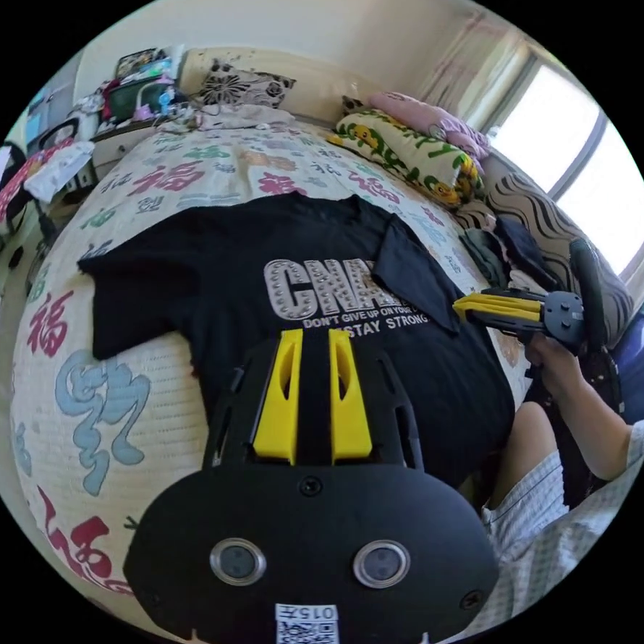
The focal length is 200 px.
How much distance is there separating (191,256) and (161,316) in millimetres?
97

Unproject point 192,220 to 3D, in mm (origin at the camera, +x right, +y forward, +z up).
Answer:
(-219, 278, 175)

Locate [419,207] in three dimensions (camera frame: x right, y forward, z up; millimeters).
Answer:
(437, 769, 512)

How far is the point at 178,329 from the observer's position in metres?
0.206

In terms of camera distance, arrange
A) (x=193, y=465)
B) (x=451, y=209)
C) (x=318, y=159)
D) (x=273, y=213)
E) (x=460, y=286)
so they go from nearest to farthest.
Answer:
(x=193, y=465) < (x=273, y=213) < (x=460, y=286) < (x=318, y=159) < (x=451, y=209)

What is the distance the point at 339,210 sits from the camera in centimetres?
45.5

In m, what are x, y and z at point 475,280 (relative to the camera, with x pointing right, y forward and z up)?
(0.552, 0.606, 0.152)

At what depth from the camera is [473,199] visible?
0.945 metres

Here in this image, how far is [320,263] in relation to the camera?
13.49 inches

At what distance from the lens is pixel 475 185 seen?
89.3 cm

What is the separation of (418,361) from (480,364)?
0.647 ft

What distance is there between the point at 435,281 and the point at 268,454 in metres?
0.498

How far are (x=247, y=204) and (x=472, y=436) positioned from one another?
61.7 cm

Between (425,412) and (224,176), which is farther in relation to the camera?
(224,176)

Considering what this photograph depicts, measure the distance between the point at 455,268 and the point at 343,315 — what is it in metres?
0.509

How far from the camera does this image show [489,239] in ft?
2.305

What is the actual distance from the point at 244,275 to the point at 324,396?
0.197m

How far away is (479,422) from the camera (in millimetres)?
297

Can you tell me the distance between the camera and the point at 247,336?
0.776 feet

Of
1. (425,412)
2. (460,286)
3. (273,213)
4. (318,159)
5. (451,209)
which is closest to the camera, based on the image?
(425,412)

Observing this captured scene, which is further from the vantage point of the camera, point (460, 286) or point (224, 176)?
point (460, 286)

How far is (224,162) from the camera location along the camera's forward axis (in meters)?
0.460

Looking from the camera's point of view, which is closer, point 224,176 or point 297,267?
point 297,267
